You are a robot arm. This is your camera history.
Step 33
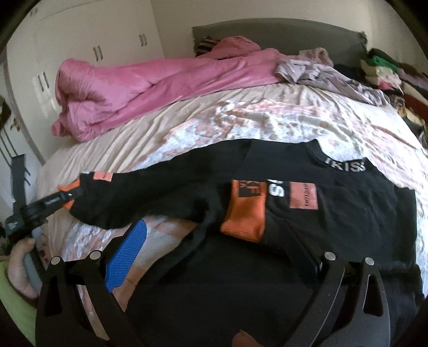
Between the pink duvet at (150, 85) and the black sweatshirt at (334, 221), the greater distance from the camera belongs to the pink duvet.
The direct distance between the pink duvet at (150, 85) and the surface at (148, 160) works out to 54.4 cm.
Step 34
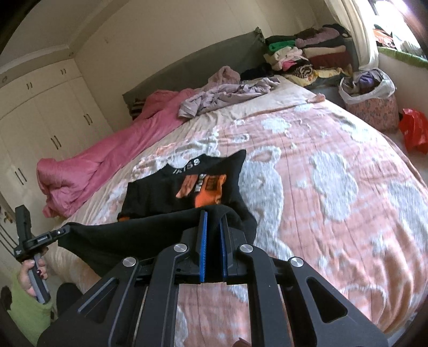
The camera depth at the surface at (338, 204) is 20.0 cm.
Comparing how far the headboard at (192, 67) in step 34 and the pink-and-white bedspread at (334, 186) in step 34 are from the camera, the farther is the headboard.
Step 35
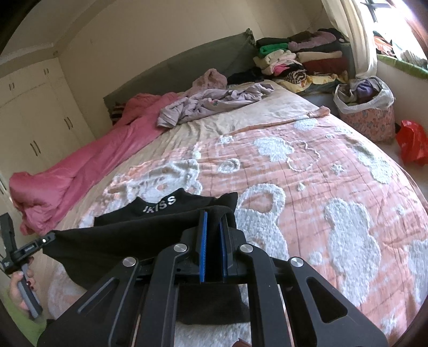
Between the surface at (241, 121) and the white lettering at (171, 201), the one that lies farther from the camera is the surface at (241, 121).
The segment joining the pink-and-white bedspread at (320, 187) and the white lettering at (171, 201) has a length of 31.1 cm.
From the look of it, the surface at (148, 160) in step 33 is 33.7 cm from the camera.
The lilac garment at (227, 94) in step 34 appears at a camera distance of 95.2 cm.
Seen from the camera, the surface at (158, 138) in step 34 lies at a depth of 101.5 cm.
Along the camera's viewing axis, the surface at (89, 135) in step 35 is 226.6 cm out.
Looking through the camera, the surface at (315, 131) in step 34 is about 37.7 cm away.
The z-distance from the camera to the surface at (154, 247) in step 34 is 14.3 cm.
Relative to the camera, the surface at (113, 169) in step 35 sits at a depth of 81.7 cm.
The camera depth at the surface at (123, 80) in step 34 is 203.1 cm.
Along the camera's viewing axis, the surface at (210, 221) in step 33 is 19.7 cm out.
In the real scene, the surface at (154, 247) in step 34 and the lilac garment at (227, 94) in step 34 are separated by 101.3 cm, point to point.
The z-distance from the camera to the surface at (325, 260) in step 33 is 5.7 cm.
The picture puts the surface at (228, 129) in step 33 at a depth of 39.3 cm.
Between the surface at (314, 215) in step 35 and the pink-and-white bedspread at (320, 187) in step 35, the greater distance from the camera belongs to the pink-and-white bedspread at (320, 187) in step 35.
